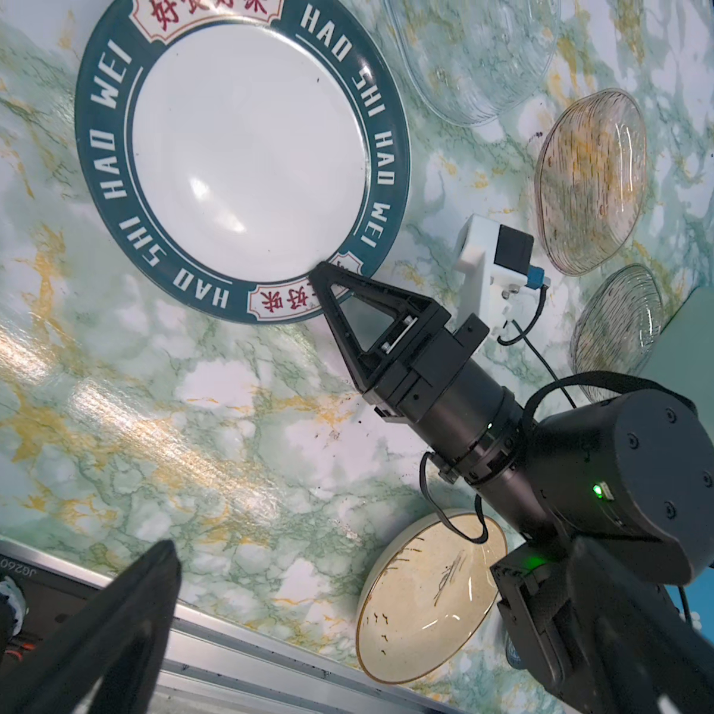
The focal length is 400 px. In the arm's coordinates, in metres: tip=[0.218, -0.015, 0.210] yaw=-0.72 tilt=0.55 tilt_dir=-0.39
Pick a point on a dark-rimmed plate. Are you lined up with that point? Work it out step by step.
Dark-rimmed plate: at (246, 155)
Going straight down, the gripper lands at: (213, 336)
Error right in the image: about 0.030 m
Error up in the image: about 0.104 m
Image right, in the arm's axes = (cos(yaw), sin(yaw)) = (cos(-0.72), sin(-0.72)) = (0.752, -0.659)
Image up, in the arm's axes = (-sin(yaw), cos(yaw)) = (0.659, 0.752)
Move = error right * image right + error up * image up = 0.030 * (0.752, -0.659) + 0.104 * (0.659, 0.752) = (0.091, 0.058) m
New position = tip + move = (0.218, -0.015) + (0.091, 0.058) = (0.309, 0.043) m
Length of the move = sqrt(0.091^2 + 0.058^2) = 0.108 m
Lined up (within 0.02 m)? 0.108 >= 0.02, so no
